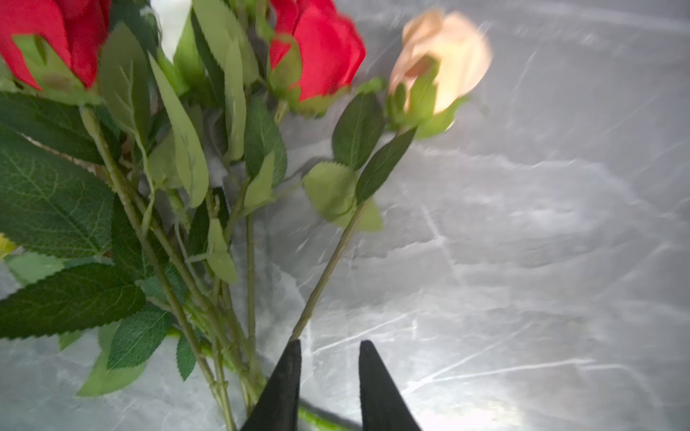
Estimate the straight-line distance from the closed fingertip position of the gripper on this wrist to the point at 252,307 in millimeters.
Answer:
81

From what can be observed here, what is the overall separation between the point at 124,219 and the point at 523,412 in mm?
249

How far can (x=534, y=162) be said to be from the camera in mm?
150

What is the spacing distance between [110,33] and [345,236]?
0.163 m

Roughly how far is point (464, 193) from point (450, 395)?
0.115 m

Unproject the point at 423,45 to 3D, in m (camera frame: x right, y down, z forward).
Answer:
(0.046, -0.082, 0.122)

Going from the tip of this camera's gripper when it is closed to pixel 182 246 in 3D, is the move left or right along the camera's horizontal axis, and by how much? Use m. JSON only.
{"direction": "left", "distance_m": 0.092}

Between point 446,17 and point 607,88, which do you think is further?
point 607,88

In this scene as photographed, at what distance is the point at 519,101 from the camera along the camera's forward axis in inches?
6.14

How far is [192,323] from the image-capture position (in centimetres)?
15.8

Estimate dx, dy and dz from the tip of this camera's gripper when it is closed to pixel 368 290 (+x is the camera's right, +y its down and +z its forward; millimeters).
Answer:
(22, -6, 61)

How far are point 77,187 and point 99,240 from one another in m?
0.030

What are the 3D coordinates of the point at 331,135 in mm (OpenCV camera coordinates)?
(-2, -54, 172)

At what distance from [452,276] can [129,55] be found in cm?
21.6

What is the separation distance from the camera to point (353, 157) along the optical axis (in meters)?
0.156

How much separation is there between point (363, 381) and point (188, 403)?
6.06 inches

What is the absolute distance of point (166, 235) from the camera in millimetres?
148

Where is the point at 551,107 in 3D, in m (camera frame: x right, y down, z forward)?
(0.139, -0.065, 0.153)

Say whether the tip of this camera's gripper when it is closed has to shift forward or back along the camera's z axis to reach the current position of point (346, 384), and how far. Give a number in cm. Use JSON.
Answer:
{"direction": "forward", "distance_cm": 5.6}

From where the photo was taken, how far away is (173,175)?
13.8 centimetres

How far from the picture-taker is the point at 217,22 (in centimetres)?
13.7

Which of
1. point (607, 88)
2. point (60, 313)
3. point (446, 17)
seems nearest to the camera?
point (60, 313)

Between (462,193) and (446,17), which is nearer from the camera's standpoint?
(446,17)

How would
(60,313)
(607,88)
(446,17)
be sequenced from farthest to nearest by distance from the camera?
1. (607,88)
2. (446,17)
3. (60,313)

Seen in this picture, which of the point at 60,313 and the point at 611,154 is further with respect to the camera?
the point at 611,154

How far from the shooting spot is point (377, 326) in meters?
0.153

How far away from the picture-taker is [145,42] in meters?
0.134
